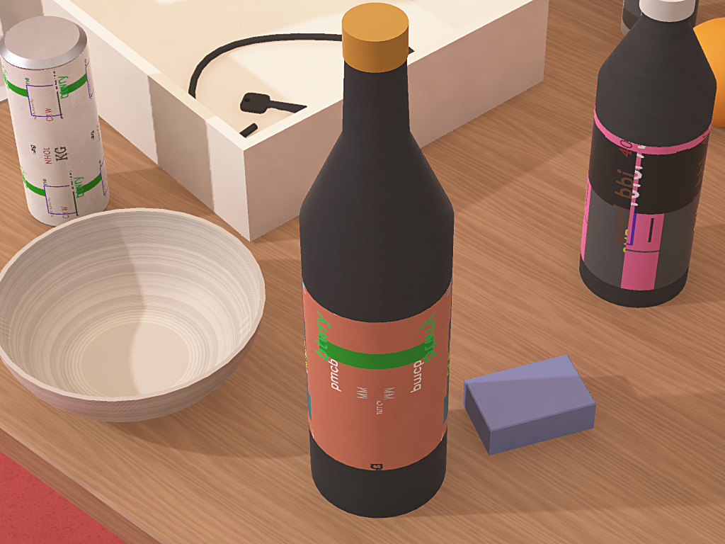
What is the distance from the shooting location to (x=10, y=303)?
1039 millimetres

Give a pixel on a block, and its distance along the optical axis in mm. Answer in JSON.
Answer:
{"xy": [529, 404], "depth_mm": 999}

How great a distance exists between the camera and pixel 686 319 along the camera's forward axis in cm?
107.7

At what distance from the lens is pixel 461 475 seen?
989 mm

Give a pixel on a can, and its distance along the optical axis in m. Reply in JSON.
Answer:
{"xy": [55, 118], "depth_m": 1.079}

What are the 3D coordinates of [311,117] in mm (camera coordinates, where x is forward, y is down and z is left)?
(1105, -96, 32)

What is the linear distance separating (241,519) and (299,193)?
252 millimetres

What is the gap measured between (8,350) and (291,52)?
362 mm

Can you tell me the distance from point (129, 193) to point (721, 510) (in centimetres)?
44.2

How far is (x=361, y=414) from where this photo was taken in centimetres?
91.2

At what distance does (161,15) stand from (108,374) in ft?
1.193

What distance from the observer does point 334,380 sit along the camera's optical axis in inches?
35.56

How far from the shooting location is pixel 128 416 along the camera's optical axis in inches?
38.43

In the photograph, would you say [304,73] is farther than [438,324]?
Yes

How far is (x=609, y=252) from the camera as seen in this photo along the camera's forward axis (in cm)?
106.3

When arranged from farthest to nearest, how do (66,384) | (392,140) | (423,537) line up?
(66,384) > (423,537) > (392,140)

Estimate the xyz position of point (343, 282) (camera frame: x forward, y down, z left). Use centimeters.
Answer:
(85.2, 0.5, 0.9)

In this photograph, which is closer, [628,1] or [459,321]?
[459,321]

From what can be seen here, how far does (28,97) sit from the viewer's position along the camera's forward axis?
1.069 metres
